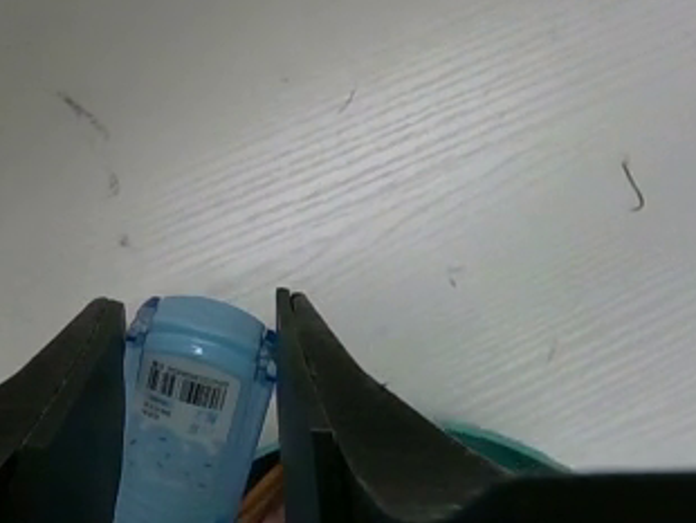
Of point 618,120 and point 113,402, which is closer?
point 113,402

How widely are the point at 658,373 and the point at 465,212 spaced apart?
0.085m

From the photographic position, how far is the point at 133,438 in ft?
0.523

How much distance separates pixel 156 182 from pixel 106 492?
21.4cm

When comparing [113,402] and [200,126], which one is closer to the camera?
[113,402]

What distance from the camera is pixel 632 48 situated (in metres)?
0.331

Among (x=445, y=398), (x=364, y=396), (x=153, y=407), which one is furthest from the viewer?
(x=445, y=398)

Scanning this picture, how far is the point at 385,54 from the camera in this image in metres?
0.324

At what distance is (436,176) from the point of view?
32.1 centimetres

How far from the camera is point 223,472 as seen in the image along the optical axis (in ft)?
0.537

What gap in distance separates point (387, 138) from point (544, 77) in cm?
6.1

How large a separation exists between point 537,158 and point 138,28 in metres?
0.153

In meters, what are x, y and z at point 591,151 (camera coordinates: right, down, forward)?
(0.086, -0.039, 0.326)

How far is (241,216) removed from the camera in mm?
315

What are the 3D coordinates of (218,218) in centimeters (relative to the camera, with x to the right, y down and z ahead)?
(-4.6, -1.5, 31.5)

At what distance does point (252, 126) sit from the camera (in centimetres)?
31.9

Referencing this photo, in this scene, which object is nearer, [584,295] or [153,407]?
[153,407]

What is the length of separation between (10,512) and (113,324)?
2.42 inches

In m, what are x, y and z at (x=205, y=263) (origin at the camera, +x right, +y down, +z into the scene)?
(-0.051, 0.001, 0.313)

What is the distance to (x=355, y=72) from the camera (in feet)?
1.060

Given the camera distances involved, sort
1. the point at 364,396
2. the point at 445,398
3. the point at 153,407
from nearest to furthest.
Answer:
the point at 364,396, the point at 153,407, the point at 445,398

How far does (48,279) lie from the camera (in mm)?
309

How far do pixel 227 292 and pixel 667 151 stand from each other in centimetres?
16.4
